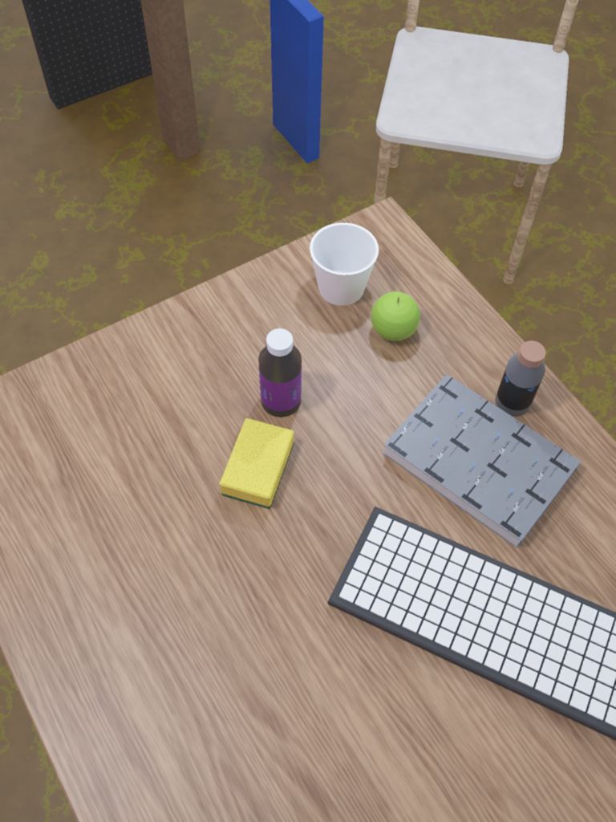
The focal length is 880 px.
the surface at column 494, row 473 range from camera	1.053 m
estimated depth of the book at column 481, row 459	1.063 m
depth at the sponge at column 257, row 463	1.046 m
